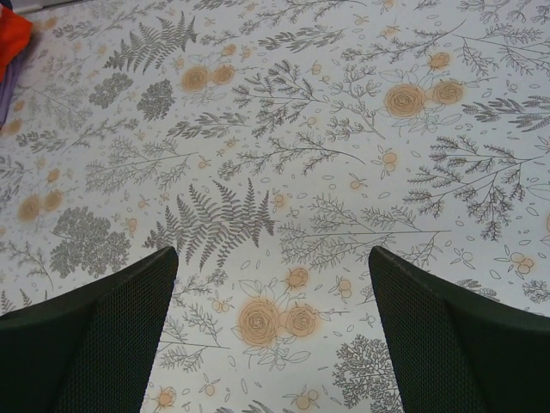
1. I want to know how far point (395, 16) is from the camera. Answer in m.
0.375 m
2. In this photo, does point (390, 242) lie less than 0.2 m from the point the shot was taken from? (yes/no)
No
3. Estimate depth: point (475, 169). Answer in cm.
30.2 cm
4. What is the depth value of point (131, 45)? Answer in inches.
19.5 in
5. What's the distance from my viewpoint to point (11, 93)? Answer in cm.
54.6 cm
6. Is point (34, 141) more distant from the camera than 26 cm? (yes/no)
Yes
